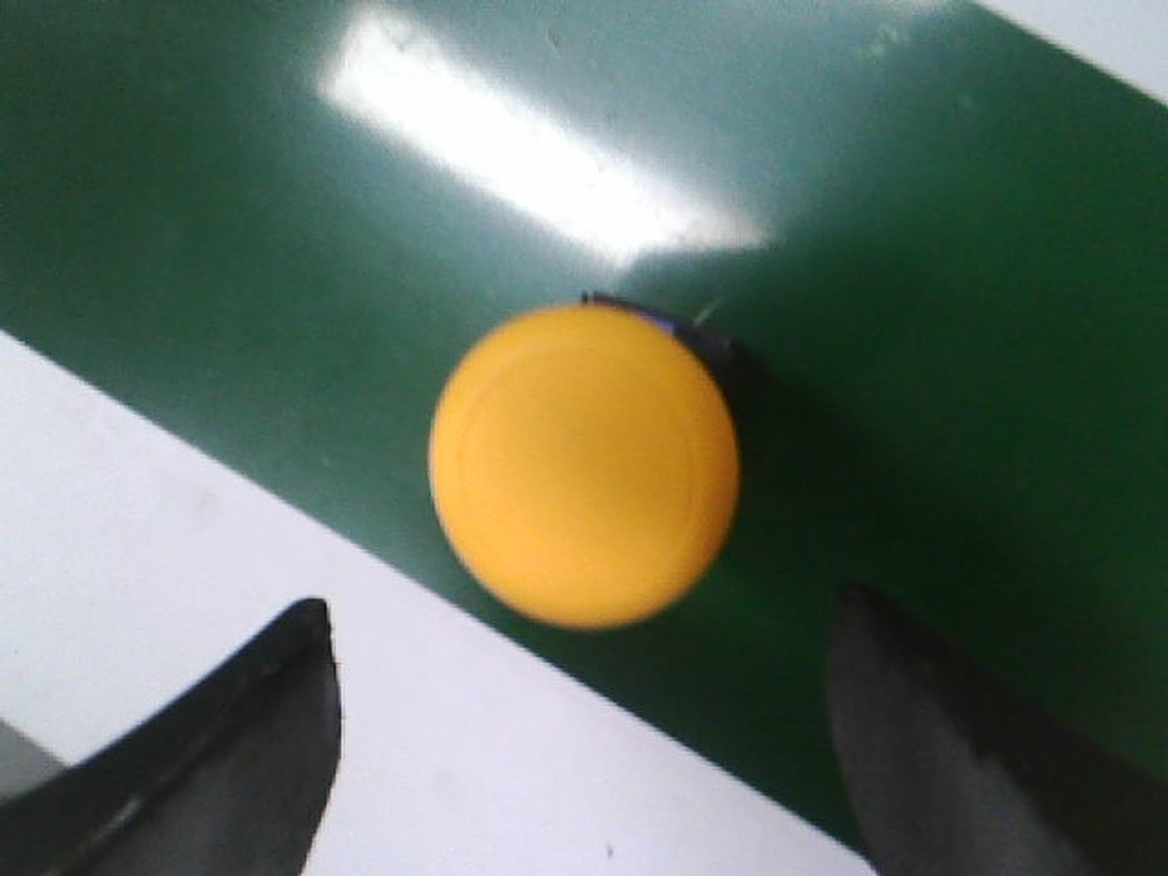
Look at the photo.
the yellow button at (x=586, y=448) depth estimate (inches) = 4.3
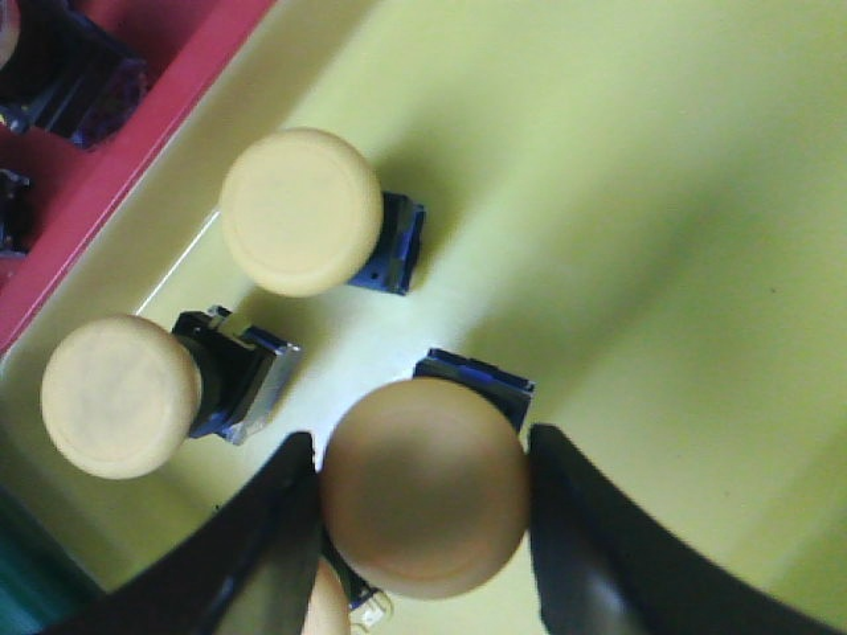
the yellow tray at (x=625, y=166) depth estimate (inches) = 8.5
